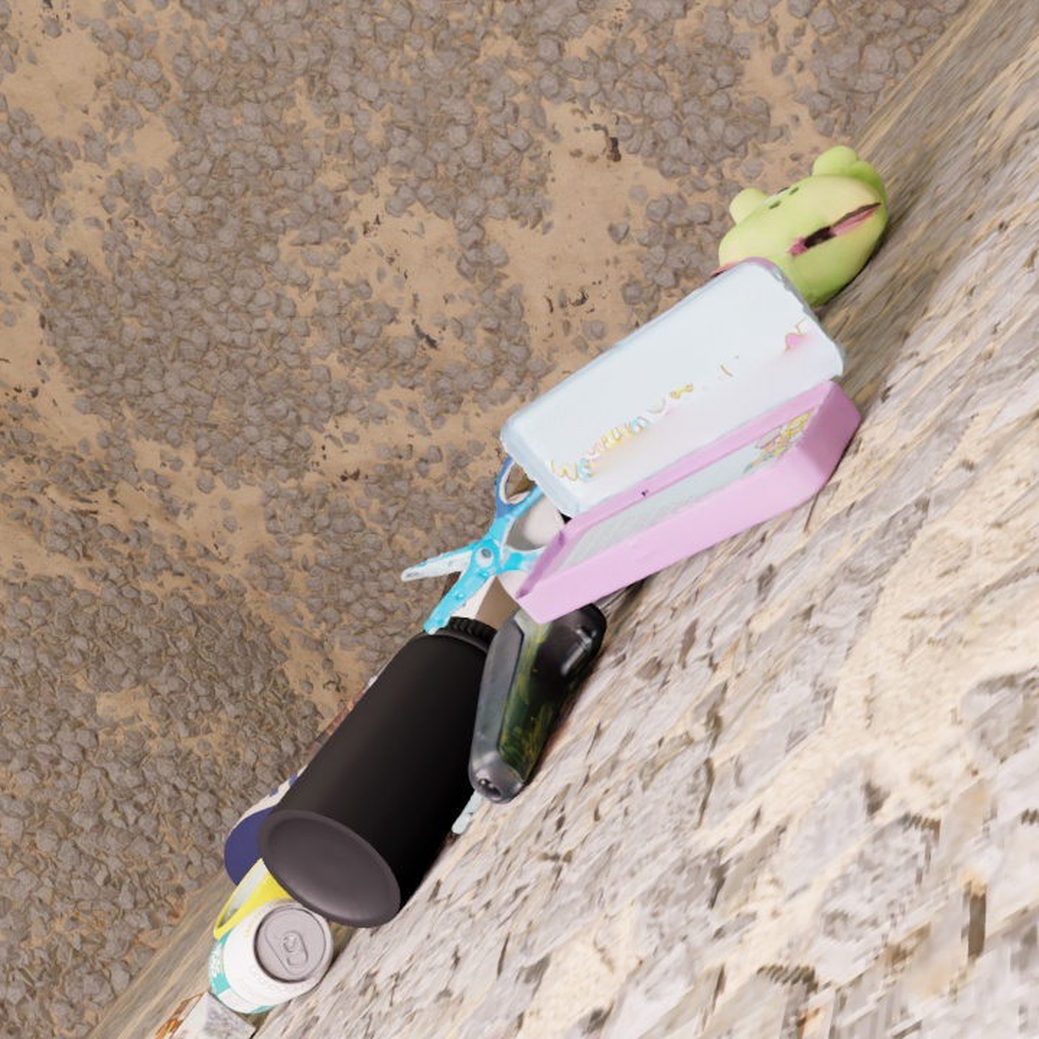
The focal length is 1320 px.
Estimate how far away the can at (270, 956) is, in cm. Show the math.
Opposite edges: (209, 955), (333, 955)
Actual size across the view ≈ 7.3 cm
Size in pixels = 333 - 209 = 124 px
Distance = focal length * actual size / size in pixels = 1320 * 7.3 / 124 = 77.7 cm
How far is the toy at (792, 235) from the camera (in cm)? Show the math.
Opposite edges: (722, 237), (882, 235)
Actual size across the view ≈ 12.4 cm
Size in pixels = sqrt((882 - 722)^2 + (237 - 235)^2) = 160 px
Distance = focal length * actual size / size in pixels = 1320 * 12.4 / 160 = 102.3 cm
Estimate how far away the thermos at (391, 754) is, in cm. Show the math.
Opposite edges: (495, 630), (292, 895)
Actual size across the view ≈ 19.5 cm
Size in pixels = sqrt((495 - 292)^2 + (895 - 630)^2) = 334 px
Distance = focal length * actual size / size in pixels = 1320 * 19.5 / 334 = 77.1 cm
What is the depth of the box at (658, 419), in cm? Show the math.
Opposite edges: (515, 592), (843, 368)
Actual size across the view ≈ 19.6 cm
Size in pixels = sqrt((843 - 515)^2 + (592 - 368)^2) = 397 px
Distance = focal length * actual size / size in pixels = 1320 * 19.6 / 397 = 65.2 cm
